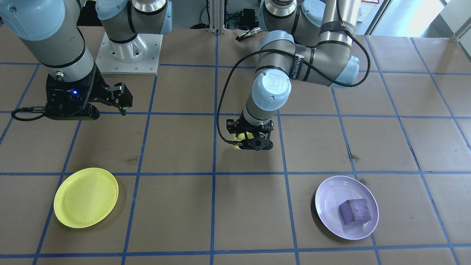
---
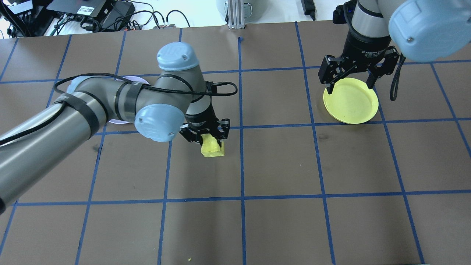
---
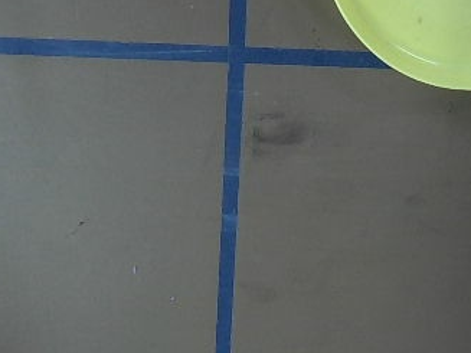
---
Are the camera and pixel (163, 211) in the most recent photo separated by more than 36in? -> no
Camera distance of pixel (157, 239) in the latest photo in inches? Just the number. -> 17.1
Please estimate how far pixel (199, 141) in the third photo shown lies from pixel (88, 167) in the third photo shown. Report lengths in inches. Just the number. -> 2.8
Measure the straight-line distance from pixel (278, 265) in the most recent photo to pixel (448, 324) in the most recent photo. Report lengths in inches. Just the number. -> 5.0
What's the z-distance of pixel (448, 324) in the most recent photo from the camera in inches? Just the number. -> 18.0
